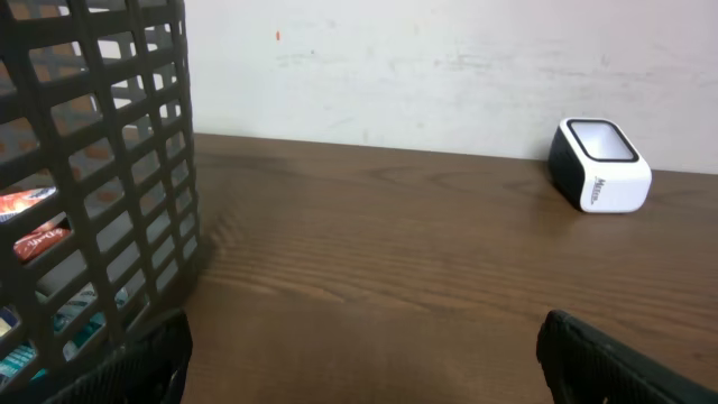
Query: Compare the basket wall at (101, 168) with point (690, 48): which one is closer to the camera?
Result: The basket wall at (101, 168)
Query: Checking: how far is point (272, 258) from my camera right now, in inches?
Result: 15 in
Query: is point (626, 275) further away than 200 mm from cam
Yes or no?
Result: Yes
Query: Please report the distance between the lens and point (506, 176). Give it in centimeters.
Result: 54 cm
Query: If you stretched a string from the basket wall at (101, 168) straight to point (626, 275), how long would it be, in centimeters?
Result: 45 cm
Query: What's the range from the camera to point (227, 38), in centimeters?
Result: 56 cm
